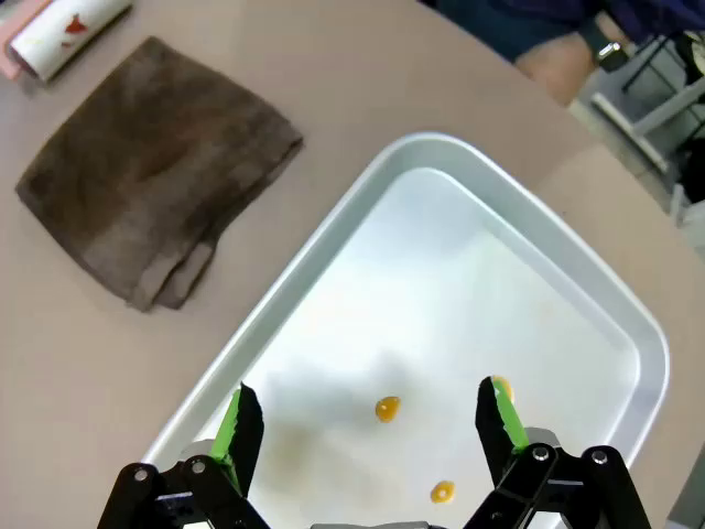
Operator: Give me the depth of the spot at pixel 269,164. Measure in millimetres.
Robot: 249 millimetres or so.
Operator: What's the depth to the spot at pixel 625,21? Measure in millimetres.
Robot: 279 millimetres.
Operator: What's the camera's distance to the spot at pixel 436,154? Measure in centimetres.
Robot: Roughly 26.3 centimetres from the viewpoint.
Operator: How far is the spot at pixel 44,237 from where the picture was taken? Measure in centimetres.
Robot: Estimated at 23.0 centimetres.
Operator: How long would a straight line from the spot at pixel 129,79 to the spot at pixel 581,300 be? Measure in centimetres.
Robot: 38.3 centimetres or so.
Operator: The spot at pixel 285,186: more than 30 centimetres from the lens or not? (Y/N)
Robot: N
